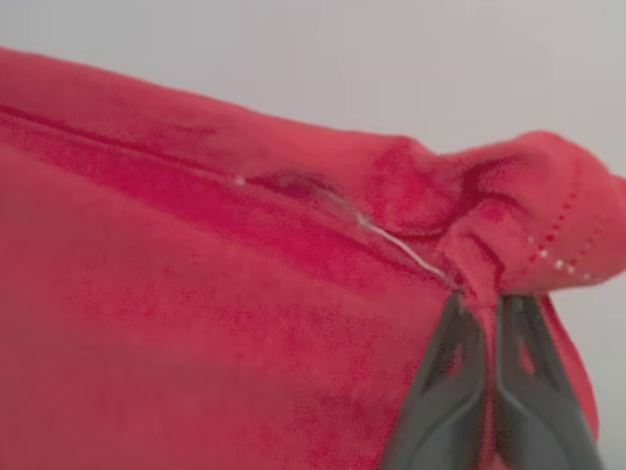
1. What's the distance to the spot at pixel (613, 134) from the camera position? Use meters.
0.313m
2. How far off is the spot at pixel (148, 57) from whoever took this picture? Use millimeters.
430mm
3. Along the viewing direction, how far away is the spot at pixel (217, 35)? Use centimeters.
40.1cm
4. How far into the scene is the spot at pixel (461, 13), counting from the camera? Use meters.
0.339m
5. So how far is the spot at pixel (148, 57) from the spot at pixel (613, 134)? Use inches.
12.4in
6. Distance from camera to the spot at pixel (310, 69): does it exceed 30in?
no
